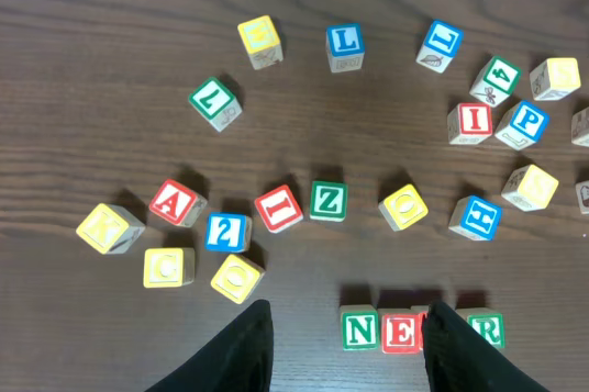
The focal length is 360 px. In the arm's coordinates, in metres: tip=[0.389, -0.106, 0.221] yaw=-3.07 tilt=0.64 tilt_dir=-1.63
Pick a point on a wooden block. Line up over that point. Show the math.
Wooden block: at (168, 271)
Where the gripper would land: (319, 277)
Error right in the picture: about -0.120 m
Error up in the picture: about 0.005 m
Picture right, in the arm's axes = (cos(yaw), sin(yaw)) = (cos(-3.07), sin(-3.07)) = (-0.997, -0.072)
Picture up, in the arm's axes = (-sin(yaw), cos(yaw)) = (0.072, -0.997)
Move = error right * picture right + error up * picture up = -0.120 * (-0.997, -0.072) + 0.005 * (0.072, -0.997) = (0.120, 0.004) m
New position = tip + move = (0.389, -0.106) + (0.120, 0.004) = (0.509, -0.102) m
Length of the move = sqrt(0.120^2 + 0.004^2) = 0.120 m
Lined up before moving (within 0.02 m)? 0.120 >= 0.02, so no
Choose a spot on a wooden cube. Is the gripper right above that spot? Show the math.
Wooden cube: at (532, 185)
Where the gripper would land: (319, 277)
Error right in the picture: about 0.184 m
Error up in the picture: about 0.083 m
Picture right, in the arm's axes = (cos(yaw), sin(yaw)) = (cos(-3.07), sin(-3.07)) = (-0.997, -0.072)
Picture up, in the arm's axes = (-sin(yaw), cos(yaw)) = (0.072, -0.997)
Move = error right * picture right + error up * picture up = 0.184 * (-0.997, -0.072) + 0.083 * (0.072, -0.997) = (-0.177, -0.096) m
New position = tip + move = (0.389, -0.106) + (-0.177, -0.096) = (0.212, -0.202) m
Length of the move = sqrt((-0.177)^2 + (-0.096)^2) = 0.201 m
Lined up (within 0.02 m)? 0.201 >= 0.02, so no
